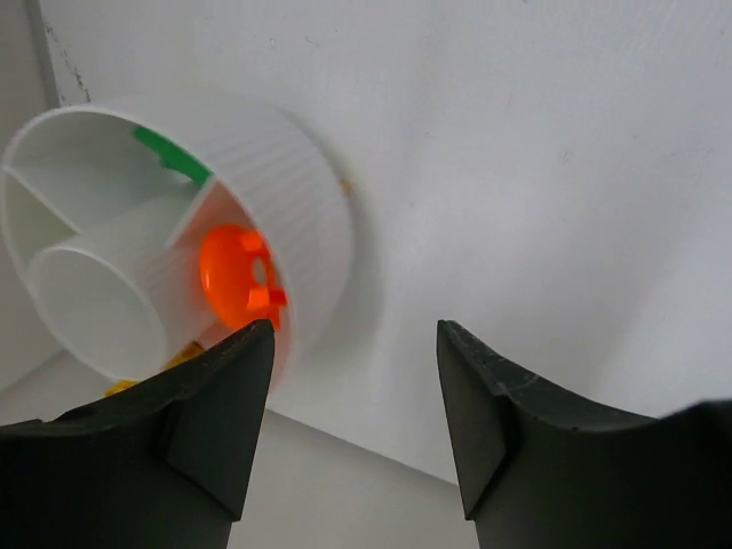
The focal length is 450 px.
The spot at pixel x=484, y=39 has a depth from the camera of 188 millimeters.
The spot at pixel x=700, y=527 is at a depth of 36 millimeters.
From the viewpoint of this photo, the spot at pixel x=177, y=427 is 77 millimeters away.
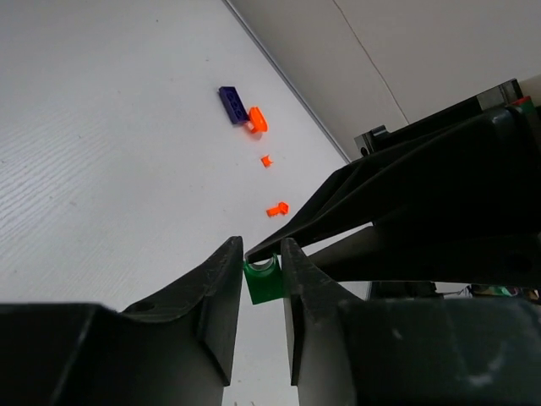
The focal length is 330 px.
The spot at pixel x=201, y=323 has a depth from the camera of 67 millimeters.
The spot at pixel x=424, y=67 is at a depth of 672 millimeters.
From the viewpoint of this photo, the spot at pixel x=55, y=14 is 378 millimeters away.
